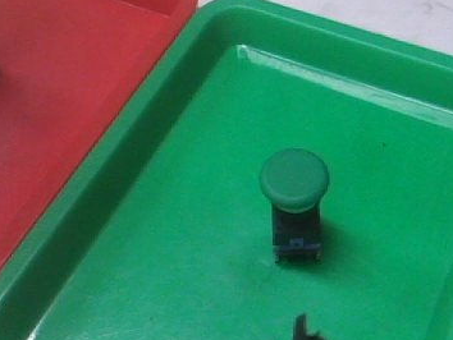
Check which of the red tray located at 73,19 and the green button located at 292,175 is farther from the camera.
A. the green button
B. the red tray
B.
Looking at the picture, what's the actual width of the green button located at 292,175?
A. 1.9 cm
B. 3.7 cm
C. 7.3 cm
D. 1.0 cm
B.
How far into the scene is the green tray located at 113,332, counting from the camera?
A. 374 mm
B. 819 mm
A.
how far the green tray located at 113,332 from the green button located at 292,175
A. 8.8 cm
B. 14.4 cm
B.
